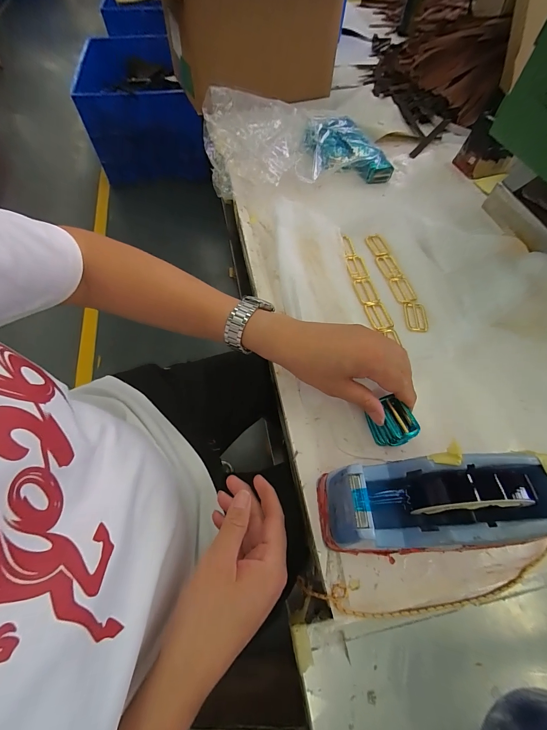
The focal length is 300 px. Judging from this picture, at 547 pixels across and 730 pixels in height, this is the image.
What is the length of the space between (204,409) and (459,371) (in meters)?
0.447

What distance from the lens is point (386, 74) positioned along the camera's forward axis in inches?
33.76

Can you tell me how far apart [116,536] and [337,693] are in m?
0.223

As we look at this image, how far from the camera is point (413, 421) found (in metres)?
0.331

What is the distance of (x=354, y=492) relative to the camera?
0.247 m

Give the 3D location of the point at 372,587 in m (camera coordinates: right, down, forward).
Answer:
(0.093, 0.209, 0.286)

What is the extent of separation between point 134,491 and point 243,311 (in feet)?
0.657

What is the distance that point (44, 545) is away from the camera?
0.187 meters

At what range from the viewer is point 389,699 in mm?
250

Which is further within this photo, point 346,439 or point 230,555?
point 346,439

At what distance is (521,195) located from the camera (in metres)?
0.512

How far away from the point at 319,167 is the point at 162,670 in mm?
735

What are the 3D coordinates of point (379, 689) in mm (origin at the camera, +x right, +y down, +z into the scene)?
(88, 268, 252)

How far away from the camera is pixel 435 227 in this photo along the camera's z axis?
0.494 metres

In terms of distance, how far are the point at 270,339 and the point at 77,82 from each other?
6.901 ft

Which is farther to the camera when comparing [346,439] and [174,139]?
[174,139]

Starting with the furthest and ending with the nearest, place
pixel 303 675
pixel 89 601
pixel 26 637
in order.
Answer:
1. pixel 303 675
2. pixel 89 601
3. pixel 26 637

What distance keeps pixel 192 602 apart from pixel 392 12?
1.887m

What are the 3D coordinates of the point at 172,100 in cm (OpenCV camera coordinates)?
(-52.3, -137.0, 158.0)

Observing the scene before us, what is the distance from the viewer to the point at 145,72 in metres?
1.953

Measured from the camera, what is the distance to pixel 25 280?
0.844ft

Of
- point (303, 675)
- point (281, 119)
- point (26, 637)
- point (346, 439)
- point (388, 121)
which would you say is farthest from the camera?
point (388, 121)

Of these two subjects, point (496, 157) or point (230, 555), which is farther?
point (496, 157)
